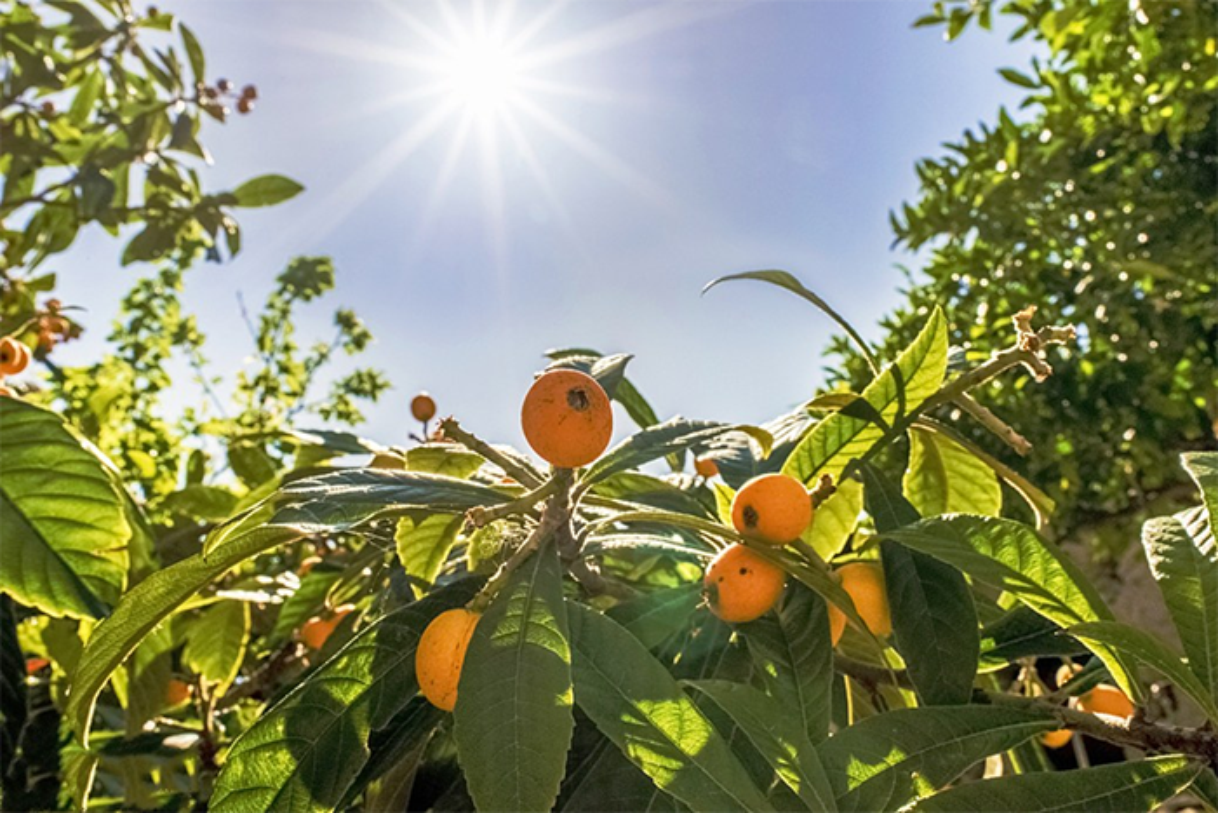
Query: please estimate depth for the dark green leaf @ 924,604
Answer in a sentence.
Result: From where the picture was taken, the dark green leaf @ 924,604 is about 50.4 cm away.
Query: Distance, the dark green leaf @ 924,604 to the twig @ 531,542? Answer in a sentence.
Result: The estimated distance from the twig @ 531,542 to the dark green leaf @ 924,604 is 16.3 cm.
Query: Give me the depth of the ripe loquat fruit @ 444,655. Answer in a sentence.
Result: From where the picture was taken, the ripe loquat fruit @ 444,655 is about 45.0 cm away.
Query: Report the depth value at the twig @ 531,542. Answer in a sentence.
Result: In this image, the depth of the twig @ 531,542 is roughly 49.1 cm.
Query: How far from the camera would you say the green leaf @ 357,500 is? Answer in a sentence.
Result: The camera depth at the green leaf @ 357,500 is 45.9 cm.
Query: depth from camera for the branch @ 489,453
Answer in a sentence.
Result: Relative to the camera, the branch @ 489,453 sits at a depth of 52.3 cm.
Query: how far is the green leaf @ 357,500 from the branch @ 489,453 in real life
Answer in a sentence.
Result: Measured point to point, the branch @ 489,453 and the green leaf @ 357,500 are 7.9 cm apart.
